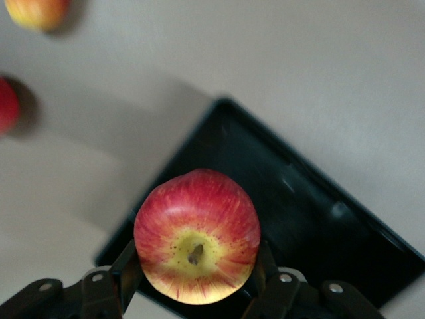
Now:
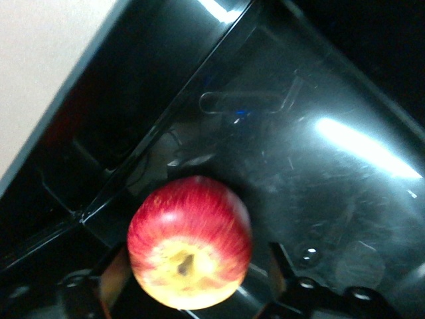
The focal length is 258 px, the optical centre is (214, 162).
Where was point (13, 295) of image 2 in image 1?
on the gripper
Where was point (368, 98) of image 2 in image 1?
[262, 145]
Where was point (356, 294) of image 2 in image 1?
on the gripper
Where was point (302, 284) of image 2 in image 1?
on the gripper
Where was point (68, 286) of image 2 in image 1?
on the gripper
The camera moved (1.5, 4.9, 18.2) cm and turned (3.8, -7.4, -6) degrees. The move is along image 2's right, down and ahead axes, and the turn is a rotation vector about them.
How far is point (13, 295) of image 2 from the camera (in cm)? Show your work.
Match in image 1: it moves with the camera, so can't triangulate
Depth ≈ 9.8 cm
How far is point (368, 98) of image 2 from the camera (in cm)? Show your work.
Match in image 1: (262, 145)
Lens distortion: small
Corrected for the turn = (262, 145) rotated by (-3.8, 7.4, 6) degrees = (298, 169)
Parallax in y = 169 - 98 = 71 px
Pixels from centre = 169 - 162 = 7 px
Depth = (focal length × move down - pixels from centre × move ahead) / parallax = (258 × 4.9 - 7 × 18.2) / 71 = (1264.2 - 127.4) / 71 = 1136.8 / 71 = 16.0 cm
